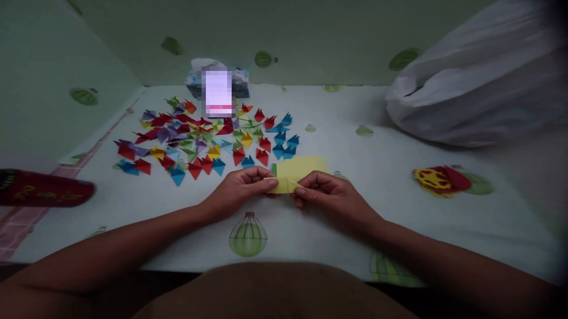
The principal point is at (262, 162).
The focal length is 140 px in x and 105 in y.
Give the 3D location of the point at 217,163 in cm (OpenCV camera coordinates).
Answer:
(-9.4, 0.2, 29.2)

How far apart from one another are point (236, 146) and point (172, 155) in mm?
151

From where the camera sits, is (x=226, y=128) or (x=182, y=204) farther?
(x=226, y=128)

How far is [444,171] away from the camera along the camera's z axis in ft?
0.92

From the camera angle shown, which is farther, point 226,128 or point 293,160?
point 226,128

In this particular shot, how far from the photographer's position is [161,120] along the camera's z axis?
37.1cm

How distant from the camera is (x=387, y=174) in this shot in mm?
286

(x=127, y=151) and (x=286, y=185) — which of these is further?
(x=127, y=151)

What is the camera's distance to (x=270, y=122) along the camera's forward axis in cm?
35.6

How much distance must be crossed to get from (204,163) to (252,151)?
111 mm

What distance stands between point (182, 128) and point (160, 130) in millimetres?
49

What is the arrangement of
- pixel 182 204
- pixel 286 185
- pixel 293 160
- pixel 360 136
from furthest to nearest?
pixel 360 136, pixel 293 160, pixel 182 204, pixel 286 185

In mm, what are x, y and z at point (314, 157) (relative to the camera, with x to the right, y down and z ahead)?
(116, -15, 308)

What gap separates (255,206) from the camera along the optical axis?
10.06 inches

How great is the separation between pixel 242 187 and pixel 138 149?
0.31 m

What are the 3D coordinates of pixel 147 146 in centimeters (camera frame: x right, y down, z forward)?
(-28.2, -5.2, 33.8)

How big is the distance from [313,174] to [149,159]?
0.36m

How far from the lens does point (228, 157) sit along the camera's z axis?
0.32 meters

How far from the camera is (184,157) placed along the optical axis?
1.047 ft

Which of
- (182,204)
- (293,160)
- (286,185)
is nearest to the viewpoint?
(286,185)

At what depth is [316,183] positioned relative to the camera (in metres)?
0.22

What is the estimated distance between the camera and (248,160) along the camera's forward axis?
291 millimetres

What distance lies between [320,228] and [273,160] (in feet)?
0.62
